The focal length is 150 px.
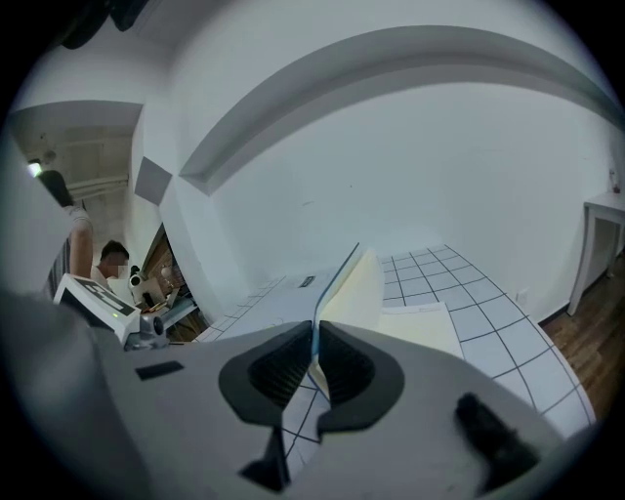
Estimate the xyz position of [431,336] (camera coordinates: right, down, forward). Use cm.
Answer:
(17.4, 13.2, 16.7)

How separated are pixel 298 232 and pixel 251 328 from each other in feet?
1.309

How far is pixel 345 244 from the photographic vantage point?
0.560 metres

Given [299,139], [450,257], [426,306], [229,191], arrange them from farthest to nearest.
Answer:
[229,191] > [299,139] > [450,257] > [426,306]

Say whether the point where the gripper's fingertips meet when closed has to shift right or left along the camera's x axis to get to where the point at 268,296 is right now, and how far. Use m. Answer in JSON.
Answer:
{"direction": "left", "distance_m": 0.173}

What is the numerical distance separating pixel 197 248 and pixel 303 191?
0.613 meters

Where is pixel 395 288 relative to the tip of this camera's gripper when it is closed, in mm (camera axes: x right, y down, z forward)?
(205, 45, 220)

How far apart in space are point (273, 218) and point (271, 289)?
31.0 centimetres

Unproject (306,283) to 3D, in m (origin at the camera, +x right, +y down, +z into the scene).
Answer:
(-0.031, 0.133, 0.544)

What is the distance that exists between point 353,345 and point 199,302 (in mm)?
1119

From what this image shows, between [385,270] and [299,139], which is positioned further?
[299,139]

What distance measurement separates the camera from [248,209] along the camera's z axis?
2.201 feet

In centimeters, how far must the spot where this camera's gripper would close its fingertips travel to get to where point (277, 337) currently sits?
2.9

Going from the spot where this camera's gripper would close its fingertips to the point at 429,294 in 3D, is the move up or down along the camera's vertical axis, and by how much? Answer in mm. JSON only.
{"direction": "down", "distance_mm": 44}

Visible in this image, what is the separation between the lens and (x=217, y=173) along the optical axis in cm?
67.8

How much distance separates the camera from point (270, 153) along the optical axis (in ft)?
1.796

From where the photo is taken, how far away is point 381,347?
0.064 metres

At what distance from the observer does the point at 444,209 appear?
0.395 metres

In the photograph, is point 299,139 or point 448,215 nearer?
point 448,215

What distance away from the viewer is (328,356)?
0.297 feet

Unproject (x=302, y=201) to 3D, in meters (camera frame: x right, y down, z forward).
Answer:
(-0.049, -0.185, 0.568)

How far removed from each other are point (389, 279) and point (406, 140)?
0.452 metres

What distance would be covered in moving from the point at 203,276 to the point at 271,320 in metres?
0.570

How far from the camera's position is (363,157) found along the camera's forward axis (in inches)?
17.40

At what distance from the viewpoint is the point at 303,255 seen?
64.1 centimetres

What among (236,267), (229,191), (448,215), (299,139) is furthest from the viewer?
(236,267)

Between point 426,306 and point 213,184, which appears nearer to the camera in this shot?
point 426,306
